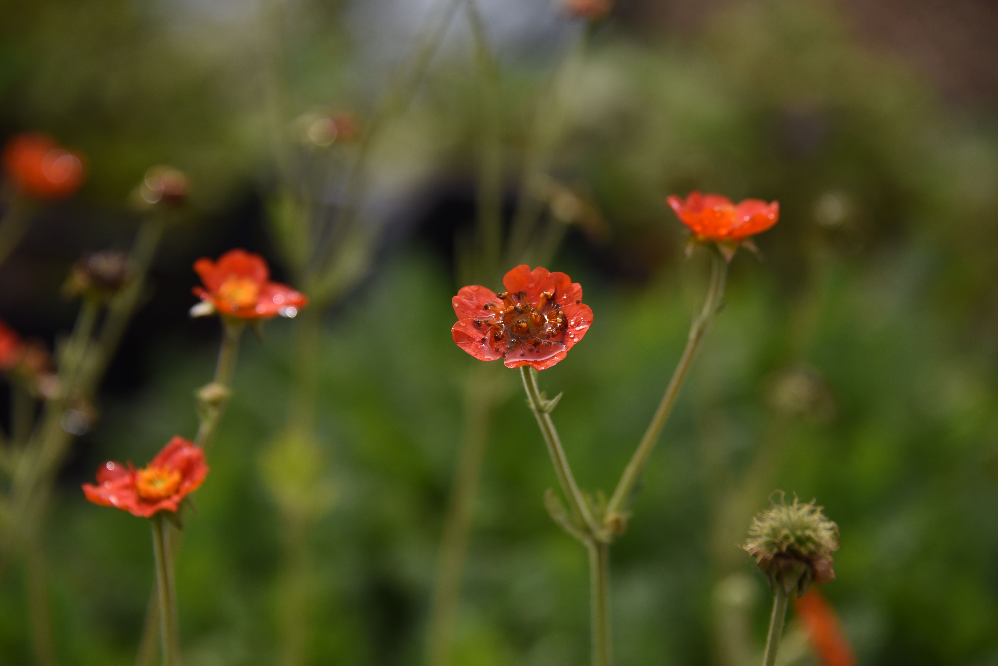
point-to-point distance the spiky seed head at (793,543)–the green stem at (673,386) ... 45mm
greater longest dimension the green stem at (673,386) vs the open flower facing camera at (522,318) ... The green stem
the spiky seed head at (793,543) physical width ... 19mm
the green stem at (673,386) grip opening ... 3mm
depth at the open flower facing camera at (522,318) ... 255mm
